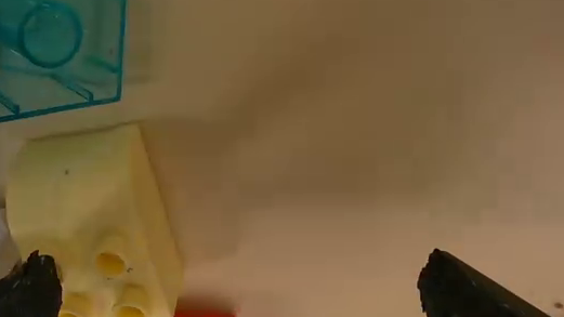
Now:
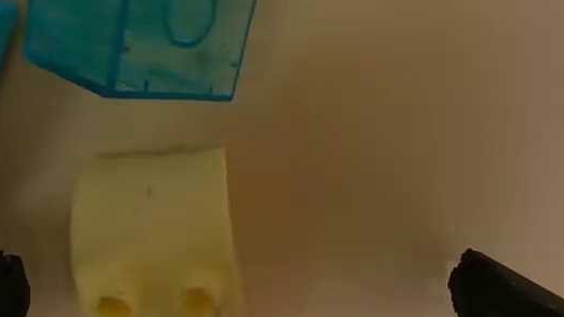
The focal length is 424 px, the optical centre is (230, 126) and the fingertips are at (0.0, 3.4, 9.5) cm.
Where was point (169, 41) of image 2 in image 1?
[37, 65]
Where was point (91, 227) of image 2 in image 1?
[23, 211]
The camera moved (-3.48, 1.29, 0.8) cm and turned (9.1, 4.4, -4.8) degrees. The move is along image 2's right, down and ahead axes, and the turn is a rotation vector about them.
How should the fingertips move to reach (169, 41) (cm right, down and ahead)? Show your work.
In image 1: (37, 65)
Lens distortion: small
With the camera's turn undone = (37, 65) rotated by (-9.1, -4.4, 4.8) degrees = (2, 114)
Shift in x = 2 − 169 = -167 px
Pixels from centre = 2 − 230 = -228 px
Depth = (focal length × move right − pixels from centre × move ahead) ÷ shift = (424 × (-3.48) − (-228) × 0.8) ÷ (-167) = (-1475.52 − (-182.4)) ÷ (-167) = -1293.12 ÷ (-167) = 7.7 cm
Right of the camera = (x − centre x) × depth ÷ focal length = (169 − 230) × 7.7 ÷ 424 = -1.1 cm
Down from the camera = (y − centre y) × depth ÷ focal length = (41 − 126) × 7.7 ÷ 424 = -1.5 cm
From the fingertips = (right, down, depth) − fingertips = (-1.1, -1.5, 7.7) − (0.0, 3.4, 9.5) = (-1.1, -4.9, -1.8) cm
Between the fingers? no
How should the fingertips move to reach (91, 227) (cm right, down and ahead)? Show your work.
In image 1: (23, 211)
Lens distortion: small
With the camera's turn undone = (23, 211) rotated by (-9.1, -4.4, 4.8) degrees = (-39, 268)
Shift in x = -39 − 91 = -130 px
Pixels from centre = -39 − 230 = -269 px
Depth = (focal length × move right − pixels from centre × move ahead) ÷ shift = (424 × (-3.48) − (-269) × 0.8) ÷ (-130) = (-1475.52 − (-215.2)) ÷ (-130) = -1260.32 ÷ (-130) = 9.7 cm
Right of the camera = (x − centre x) × depth ÷ focal length = (91 − 230) × 9.7 ÷ 424 = -3.2 cm
Down from the camera = (y − centre y) × depth ÷ focal length = (227 − 126) × 9.7 ÷ 424 = 2.3 cm
From the fingertips = (right, down, depth) − fingertips = (-3.2, 2.3, 9.7) − (0.0, 3.4, 9.5) = (-3.2, -1.1, 0.2) cm
Between the fingers? maybe
